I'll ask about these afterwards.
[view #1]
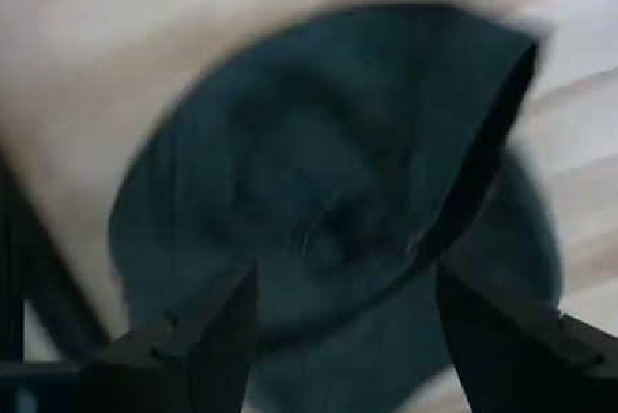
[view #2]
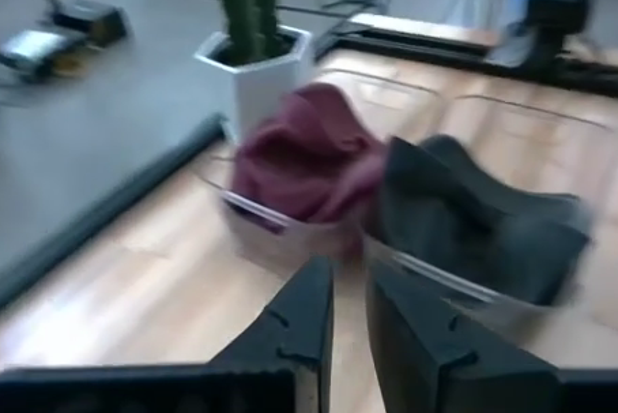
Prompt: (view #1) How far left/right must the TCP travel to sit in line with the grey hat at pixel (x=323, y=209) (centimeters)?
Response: left 0.5 cm

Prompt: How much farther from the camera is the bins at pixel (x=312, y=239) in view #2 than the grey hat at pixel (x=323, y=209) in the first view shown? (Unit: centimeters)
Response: 16.8 cm

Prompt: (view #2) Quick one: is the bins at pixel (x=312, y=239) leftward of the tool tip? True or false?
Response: true

